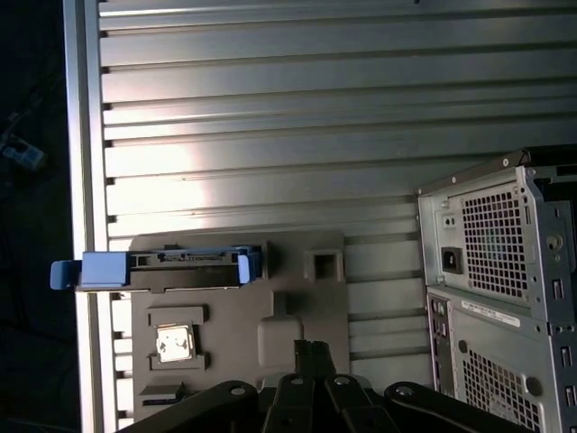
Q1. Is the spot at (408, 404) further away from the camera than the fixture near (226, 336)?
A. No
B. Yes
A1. A

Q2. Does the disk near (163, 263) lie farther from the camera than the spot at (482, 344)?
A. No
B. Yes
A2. A

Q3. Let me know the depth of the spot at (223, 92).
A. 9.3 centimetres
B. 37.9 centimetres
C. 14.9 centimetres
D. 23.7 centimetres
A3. B

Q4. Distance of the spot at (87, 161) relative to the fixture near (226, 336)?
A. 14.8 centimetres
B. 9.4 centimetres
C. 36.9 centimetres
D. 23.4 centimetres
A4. D

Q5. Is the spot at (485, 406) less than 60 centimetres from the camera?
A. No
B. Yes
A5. B

